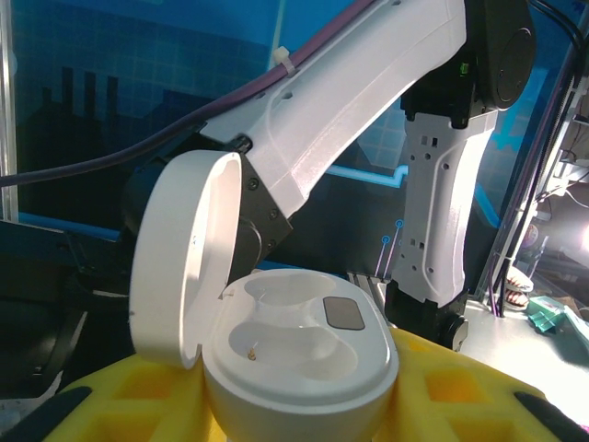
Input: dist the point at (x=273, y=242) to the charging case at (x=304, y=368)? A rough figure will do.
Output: About 121 millimetres, straight-line.
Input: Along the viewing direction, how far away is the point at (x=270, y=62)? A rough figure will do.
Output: 650 millimetres.
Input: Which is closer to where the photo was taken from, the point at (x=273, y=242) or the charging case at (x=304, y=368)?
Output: The charging case at (x=304, y=368) is nearer the lens.
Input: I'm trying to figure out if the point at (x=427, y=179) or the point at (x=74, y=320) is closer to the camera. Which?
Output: the point at (x=74, y=320)
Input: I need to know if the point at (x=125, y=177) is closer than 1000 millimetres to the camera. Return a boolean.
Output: true
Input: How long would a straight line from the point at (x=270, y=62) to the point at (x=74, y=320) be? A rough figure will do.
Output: approx 599 millimetres
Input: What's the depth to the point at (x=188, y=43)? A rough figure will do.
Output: About 648 millimetres from the camera.
